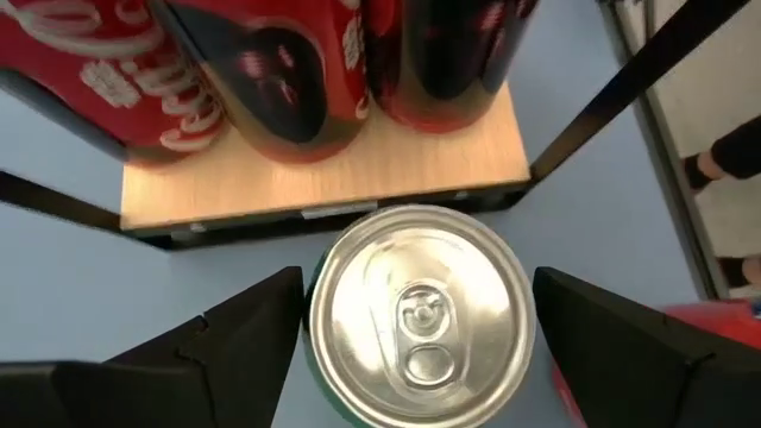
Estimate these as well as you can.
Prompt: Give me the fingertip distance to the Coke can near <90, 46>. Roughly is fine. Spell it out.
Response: twelve centimetres

